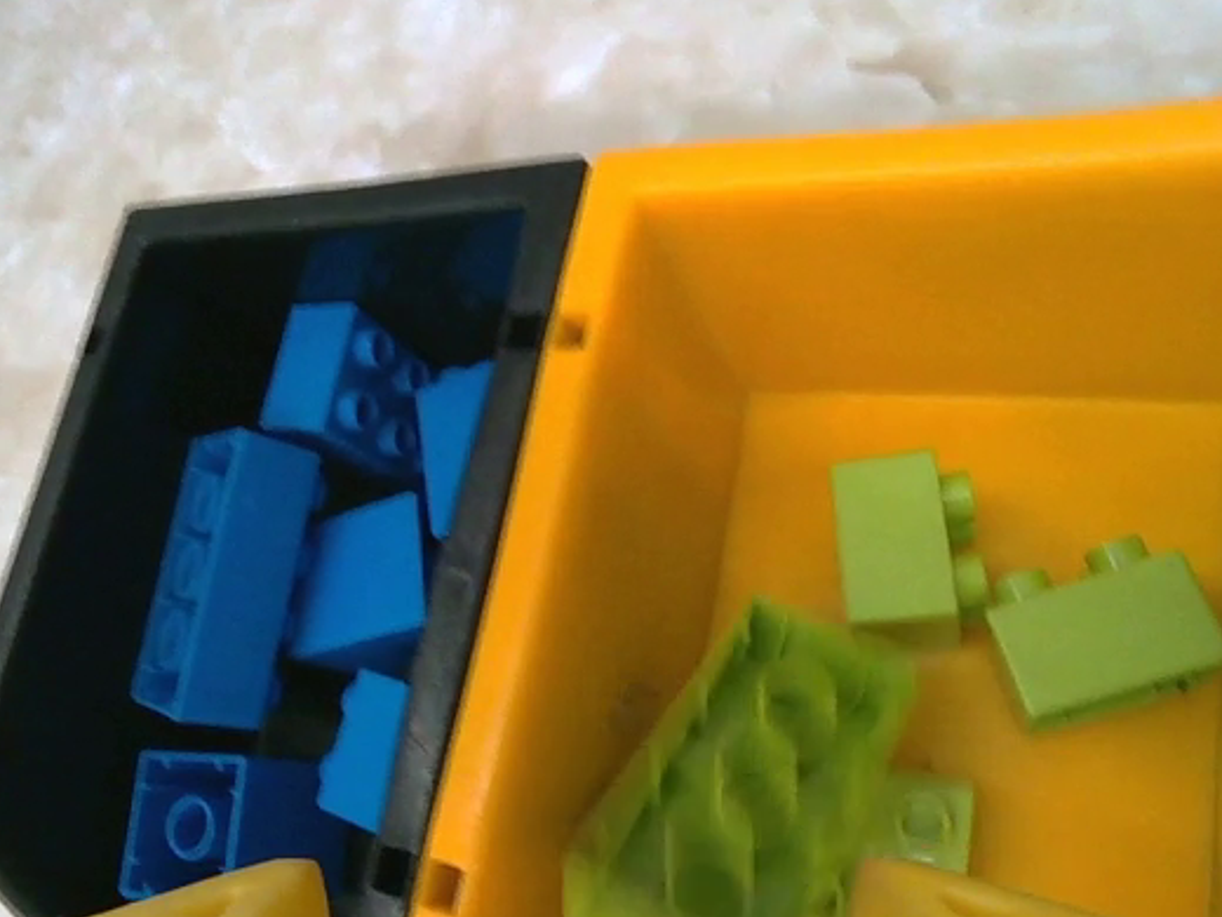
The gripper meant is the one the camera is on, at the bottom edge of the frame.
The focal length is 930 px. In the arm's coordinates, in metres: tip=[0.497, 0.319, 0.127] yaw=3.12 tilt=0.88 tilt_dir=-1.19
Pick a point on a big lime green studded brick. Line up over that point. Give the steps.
Big lime green studded brick: pixel (736, 807)
Where the gripper would land: (721, 898)
Gap right in the picture ≈ 0.002 m
Gap up in the picture ≈ 0.013 m
Picture right, in the arm's axes = (cos(yaw), sin(yaw)) = (cos(3.12), sin(3.12)) = (-1.000, 0.022)
Picture up, in the arm's axes = (-sin(yaw), cos(yaw)) = (-0.022, -1.000)
Move = gap right × picture right + gap up × picture up = 0.002 × (-1.000, 0.022) + 0.013 × (-0.022, -1.000) = (-0.002, -0.013) m
New position = tip + move = (0.497, 0.319) + (-0.002, -0.013) = (0.495, 0.306) m
Length of the move = √((-0.002)² + (-0.013)²) = 0.013 m
Already lined up (within 0.02 m)? 0.013 < 0.02, so yes
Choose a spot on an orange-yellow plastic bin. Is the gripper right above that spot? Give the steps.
Orange-yellow plastic bin: pixel (889, 292)
Where the gripper would land: (721, 898)
Gap right in the picture ≈ 0.032 m
Gap up in the picture ≈ 0.106 m
Picture right, in the arm's axes = (cos(yaw), sin(yaw)) = (cos(3.12), sin(3.12)) = (-1.000, 0.022)
Picture up, in the arm's axes = (-sin(yaw), cos(yaw)) = (-0.022, -1.000)
Move = gap right × picture right + gap up × picture up = 0.032 × (-1.000, 0.022) + 0.106 × (-0.022, -1.000) = (-0.034, -0.105) m
New position = tip + move = (0.497, 0.319) + (-0.034, -0.105) = (0.463, 0.214) m
Length of the move = √((-0.034)² + (-0.105)²) = 0.110 m
Lined up (within 0.02 m)? 0.110 ≥ 0.02, so no
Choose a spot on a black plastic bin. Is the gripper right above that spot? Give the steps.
Black plastic bin: pixel (459, 584)
Where the gripper would land: (721, 898)
Gap right in the picture ≈ -0.036 m
Gap up in the picture ≈ 0.048 m
Picture right, in the arm's axes = (cos(yaw), sin(yaw)) = (cos(3.12), sin(3.12)) = (-1.000, 0.022)
Picture up, in the arm's axes = (-sin(yaw), cos(yaw)) = (-0.022, -1.000)
Move = gap right × picture right + gap up × picture up = -0.036 × (-1.000, 0.022) + 0.048 × (-0.022, -1.000) = (0.035, -0.049) m
New position = tip + move = (0.497, 0.319) + (0.035, -0.049) = (0.532, 0.270) m
Length of the move = √(0.035² + (-0.049)²) = 0.060 m
Lined up (within 0.02 m)? 0.060 ≥ 0.02, so no
